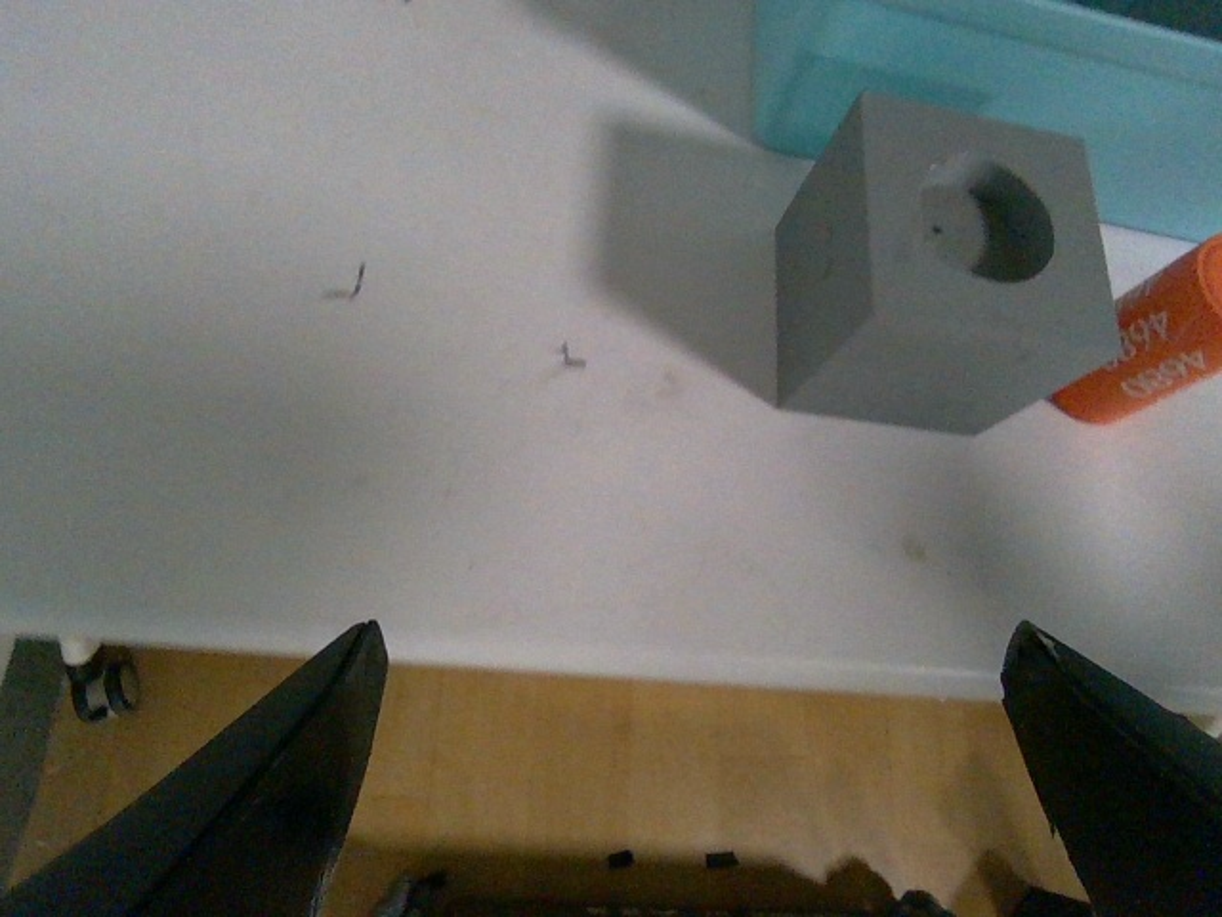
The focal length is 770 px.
> Would you mind estimating how wide the round-recess cube is (centimeters)? Round it. Number only.
13
> What's the camera's distance to the round-recess cube (centimeters)? Round it. Number only.
25
